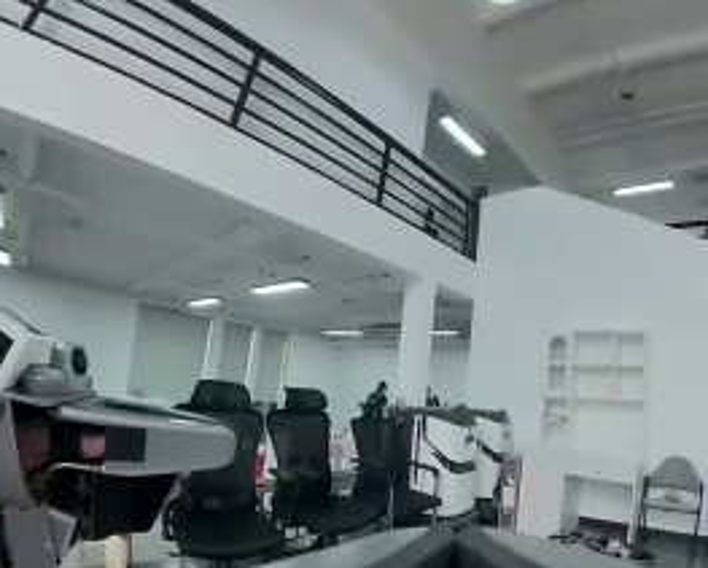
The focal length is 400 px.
foreground pick, point [189, 531] vs point [523, 356] = point [189, 531]
nearer item, point [157, 440] vs point [639, 114] = point [157, 440]
distance from camera to point [671, 49] = 4.14 m
estimated 3D distance, point [157, 440] to point [639, 114] = 7.64 m
point [679, 491] depth (from camera) = 2.33 m
straight-line distance point [189, 531] to point [523, 356] = 3.28 m
point [359, 103] depth from viewpoint = 4.19 m
